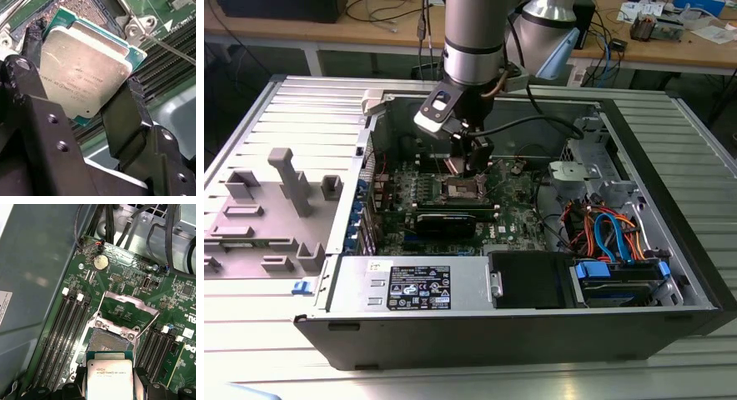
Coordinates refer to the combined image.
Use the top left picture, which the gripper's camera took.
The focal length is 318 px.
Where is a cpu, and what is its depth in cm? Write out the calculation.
Location: (82, 69)
Edges: (41, 45), (116, 90)
Size in the image = sqrt((116 - 41)**2 + (90 - 45)**2) = 87 px
True size ~ 4.1 cm
Distance from the camera = focal length * true size / size in the image = 318 * 4.1 / 87 = 15.0 cm
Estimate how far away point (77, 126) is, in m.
0.25
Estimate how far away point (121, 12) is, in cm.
20.6
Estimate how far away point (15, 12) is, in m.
0.20
